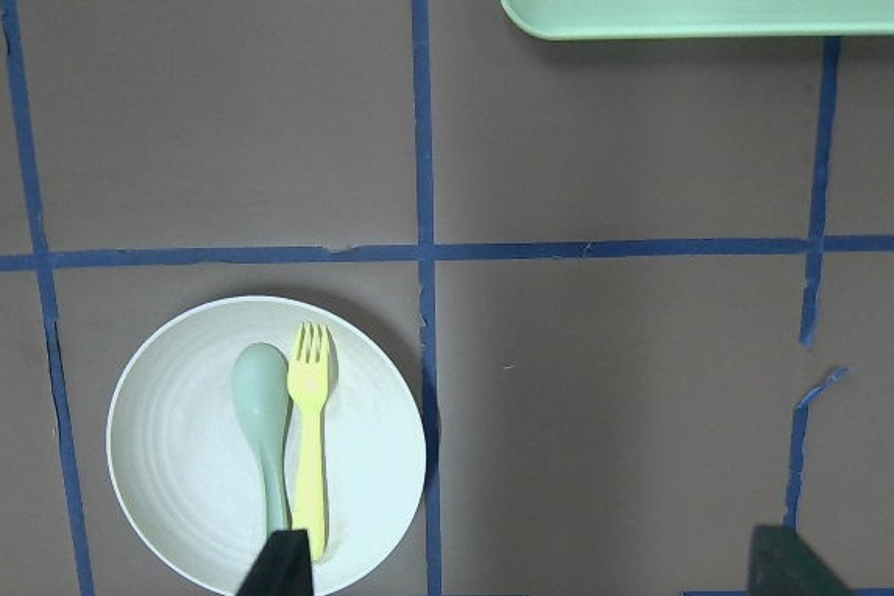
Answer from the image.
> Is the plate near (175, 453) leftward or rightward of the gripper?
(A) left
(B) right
A
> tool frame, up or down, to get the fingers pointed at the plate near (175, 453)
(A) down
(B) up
A
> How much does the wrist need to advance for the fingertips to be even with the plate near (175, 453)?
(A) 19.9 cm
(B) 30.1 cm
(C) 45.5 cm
B
